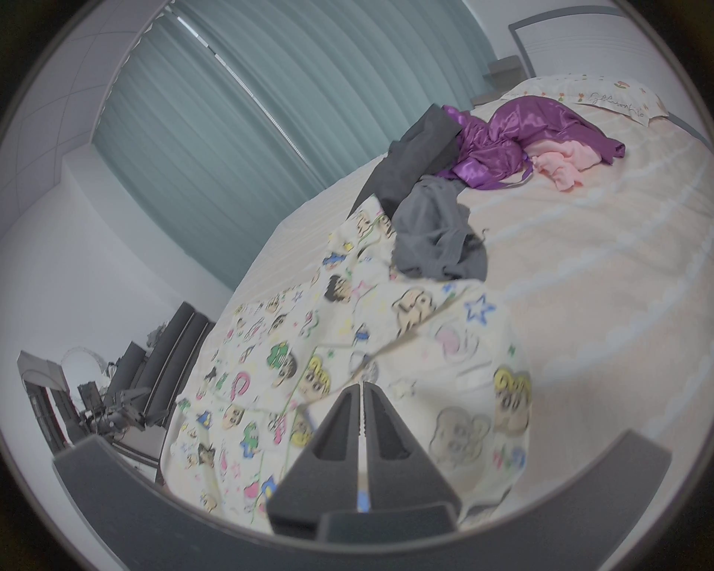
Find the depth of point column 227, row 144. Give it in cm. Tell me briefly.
Looking through the camera, point column 227, row 144 is about 106.9 cm away.
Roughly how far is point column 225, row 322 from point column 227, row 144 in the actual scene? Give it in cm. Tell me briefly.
The 3D distance between point column 225, row 322 and point column 227, row 144 comes to 139.5 cm.
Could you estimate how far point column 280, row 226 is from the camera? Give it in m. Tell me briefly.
From where the picture was taken, point column 280, row 226 is about 1.141 m away.
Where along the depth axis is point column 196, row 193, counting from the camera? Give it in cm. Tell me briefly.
The estimated depth of point column 196, row 193 from the camera is 131.6 cm.
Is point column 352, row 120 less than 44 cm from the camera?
nope
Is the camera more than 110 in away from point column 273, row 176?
nope
